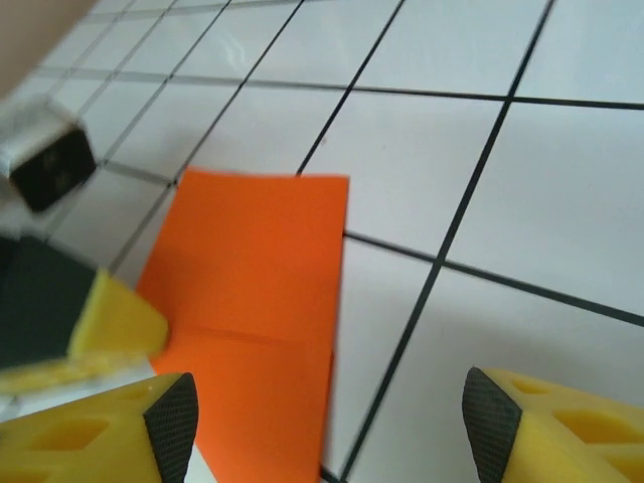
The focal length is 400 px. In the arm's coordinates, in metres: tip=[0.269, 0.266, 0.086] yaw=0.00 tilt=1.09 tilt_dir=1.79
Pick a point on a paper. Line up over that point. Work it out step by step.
Paper: at (253, 262)
Going straight down, the gripper lands at: (405, 435)
Offset right in the picture ≈ -0.072 m
Offset up in the picture ≈ 0.091 m
Picture right, in the arm's axes = (cos(yaw), sin(yaw)) = (cos(0.00), sin(0.00)) = (1.000, 0.000)
Picture up, in the arm's axes = (-sin(yaw), cos(yaw)) = (0.000, 1.000)
Move = offset right × picture right + offset up × picture up = -0.072 × (1.000, 0.000) + 0.091 × (0.000, 1.000) = (-0.072, 0.091) m
Goal = tip + move = (0.269, 0.266) + (-0.072, 0.091) = (0.197, 0.357) m
Distance to move = √((-0.072)² + 0.091²) = 0.116 m
Lined up already (within 0.02 m)? 0.116 ≥ 0.02, so no
